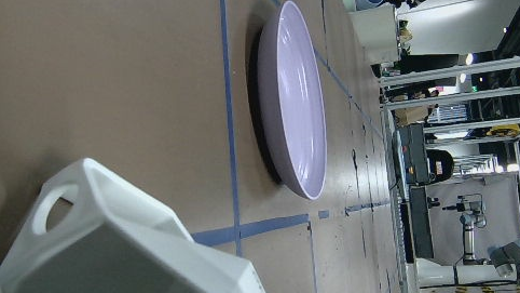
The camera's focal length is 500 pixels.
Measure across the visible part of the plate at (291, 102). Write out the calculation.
True size ≈ 17.1 cm
Edge pixels: (280, 6), (301, 195)
Size in pixels = √((301 - 280)² + (195 - 6)²) = 190 px
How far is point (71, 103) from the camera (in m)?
0.205
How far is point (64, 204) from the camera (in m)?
0.188
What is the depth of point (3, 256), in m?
0.163
